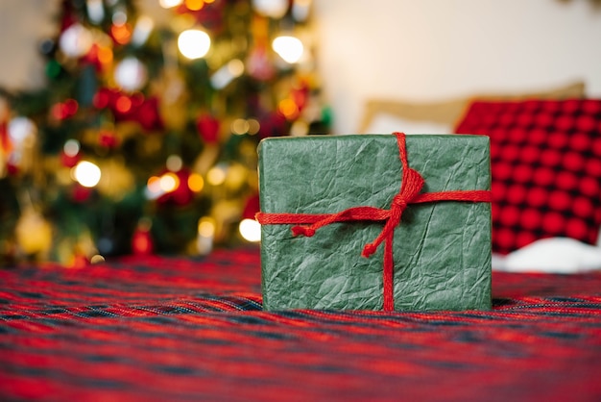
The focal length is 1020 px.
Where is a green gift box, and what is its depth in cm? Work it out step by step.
Location: (376, 221)
Opposite edges: (259, 221), (490, 223)
Span in the image = √((490 − 259)² + (223 − 221)²) = 231 px
Physical span ≈ 19.5 cm
Distance from the camera = focal length × physical span / span in the image = 1020 × 19.5 / 231 = 86.1 cm
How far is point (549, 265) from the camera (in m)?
1.16
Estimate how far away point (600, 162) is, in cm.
119.7
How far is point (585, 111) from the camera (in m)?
1.24
